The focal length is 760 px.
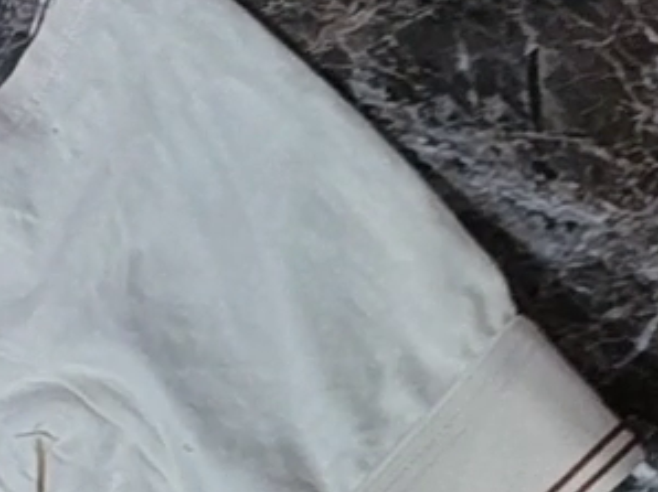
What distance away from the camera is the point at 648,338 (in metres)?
0.129

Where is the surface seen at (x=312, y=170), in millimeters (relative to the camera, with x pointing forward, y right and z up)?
(167, -4, 17)

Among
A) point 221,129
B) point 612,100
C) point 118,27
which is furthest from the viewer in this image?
point 118,27

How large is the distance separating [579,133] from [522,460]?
0.062 meters

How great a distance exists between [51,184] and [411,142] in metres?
0.120

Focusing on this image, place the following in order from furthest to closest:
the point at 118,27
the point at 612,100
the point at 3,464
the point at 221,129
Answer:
the point at 3,464, the point at 118,27, the point at 221,129, the point at 612,100

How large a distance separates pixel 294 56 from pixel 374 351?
2.79 inches

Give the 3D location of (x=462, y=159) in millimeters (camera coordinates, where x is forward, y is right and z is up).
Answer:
(151, 27, 18)

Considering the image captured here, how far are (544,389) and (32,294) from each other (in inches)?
6.30

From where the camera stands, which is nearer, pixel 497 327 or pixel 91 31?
pixel 497 327

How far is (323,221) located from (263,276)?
0.070 ft

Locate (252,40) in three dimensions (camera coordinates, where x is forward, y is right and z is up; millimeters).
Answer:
(179, -19, 50)

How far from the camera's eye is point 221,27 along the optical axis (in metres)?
0.184

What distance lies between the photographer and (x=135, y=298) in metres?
0.198

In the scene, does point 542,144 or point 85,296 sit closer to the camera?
point 542,144

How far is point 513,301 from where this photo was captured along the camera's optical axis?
142 mm

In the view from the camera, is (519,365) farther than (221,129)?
No

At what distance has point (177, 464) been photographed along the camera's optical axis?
188 millimetres

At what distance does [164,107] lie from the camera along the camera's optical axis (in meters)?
0.193

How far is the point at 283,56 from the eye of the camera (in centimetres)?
17.4

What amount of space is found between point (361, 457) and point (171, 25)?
0.393ft

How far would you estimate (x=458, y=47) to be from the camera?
5.98 inches

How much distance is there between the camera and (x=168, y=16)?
19.3cm
